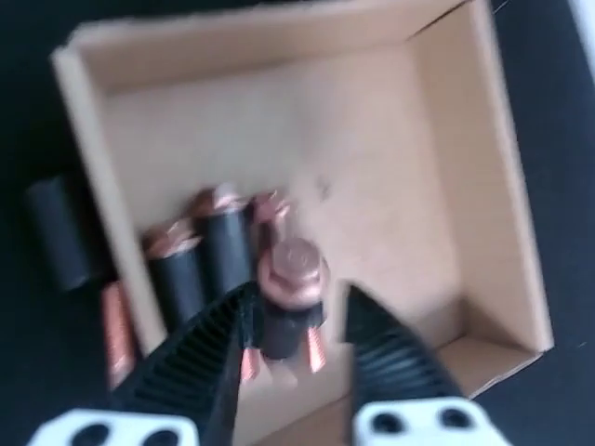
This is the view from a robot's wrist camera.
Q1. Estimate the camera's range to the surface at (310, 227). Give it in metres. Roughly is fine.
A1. 0.19 metres

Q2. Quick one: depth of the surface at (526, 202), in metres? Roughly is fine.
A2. 0.24 metres

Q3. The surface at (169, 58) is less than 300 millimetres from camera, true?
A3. yes

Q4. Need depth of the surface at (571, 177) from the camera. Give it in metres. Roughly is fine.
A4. 0.26 metres

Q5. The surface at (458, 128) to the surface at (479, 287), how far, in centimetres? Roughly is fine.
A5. 8 centimetres

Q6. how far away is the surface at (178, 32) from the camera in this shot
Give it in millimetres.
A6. 133 millimetres

